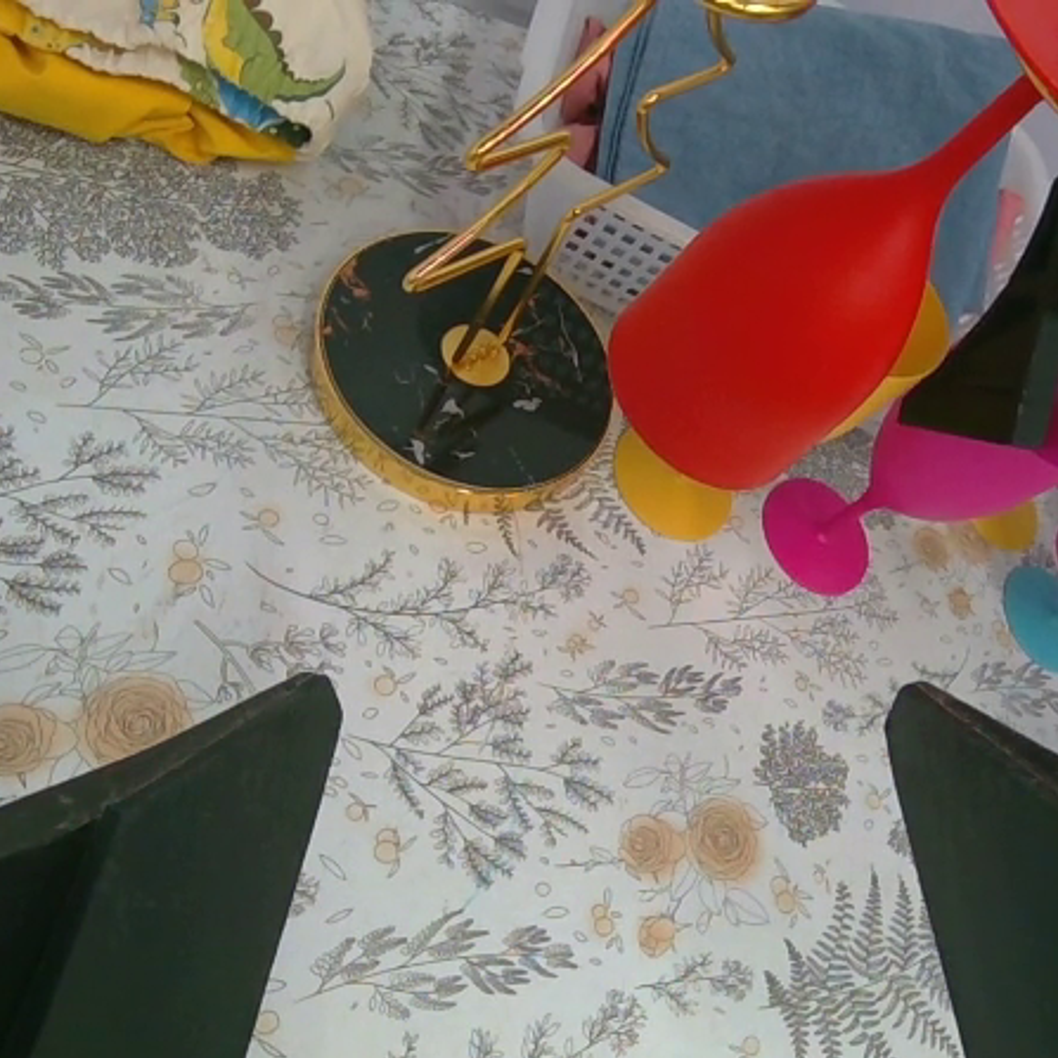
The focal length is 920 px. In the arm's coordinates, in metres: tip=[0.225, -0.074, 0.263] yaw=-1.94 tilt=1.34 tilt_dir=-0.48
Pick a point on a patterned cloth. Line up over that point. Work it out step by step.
Patterned cloth: at (609, 839)
Spot straight below the gripper: (325, 880)
Error right in the image: about 0.121 m
Error up in the image: about 0.024 m
Image right, in the arm's axes = (cos(yaw), sin(yaw)) = (cos(-1.94), sin(-1.94)) = (-0.361, -0.933)
Image up, in the arm's axes = (-sin(yaw), cos(yaw)) = (0.933, -0.361)
Move = error right * image right + error up * image up = 0.121 * (-0.361, -0.933) + 0.024 * (0.933, -0.361) = (-0.021, -0.122) m
New position = tip + move = (0.225, -0.074) + (-0.021, -0.122) = (0.204, -0.196) m
Distance to move = sqrt((-0.021)^2 + (-0.122)^2) = 0.124 m
Already lined up (within 0.02 m)? 0.124 >= 0.02, so no
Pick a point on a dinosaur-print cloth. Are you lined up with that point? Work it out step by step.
Dinosaur-print cloth: at (278, 65)
Spot straight below the gripper: (325, 880)
Error right in the image: about -0.080 m
Error up in the image: about 0.359 m
Image right, in the arm's axes = (cos(yaw), sin(yaw)) = (cos(-1.94), sin(-1.94)) = (-0.361, -0.933)
Image up, in the arm's axes = (-sin(yaw), cos(yaw)) = (0.933, -0.361)
Move = error right * image right + error up * image up = -0.080 * (-0.361, -0.933) + 0.359 * (0.933, -0.361) = (0.364, -0.055) m
New position = tip + move = (0.225, -0.074) + (0.364, -0.055) = (0.589, -0.129) m
Distance to move = sqrt(0.364^2 + (-0.055)^2) = 0.368 m
Lined up (within 0.02 m)? 0.368 >= 0.02, so no
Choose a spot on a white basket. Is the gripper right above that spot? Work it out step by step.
White basket: at (621, 247)
Spot straight below the gripper: (325, 880)
Error right in the image: about 0.091 m
Error up in the image: about 0.298 m
Image right, in the arm's axes = (cos(yaw), sin(yaw)) = (cos(-1.94), sin(-1.94)) = (-0.361, -0.933)
Image up, in the arm's axes = (-sin(yaw), cos(yaw)) = (0.933, -0.361)
Move = error right * image right + error up * image up = 0.091 * (-0.361, -0.933) + 0.298 * (0.933, -0.361) = (0.245, -0.192) m
New position = tip + move = (0.225, -0.074) + (0.245, -0.192) = (0.470, -0.266) m
Distance to move = sqrt(0.245^2 + (-0.192)^2) = 0.311 m
Lined up (within 0.02 m)? 0.311 >= 0.02, so no
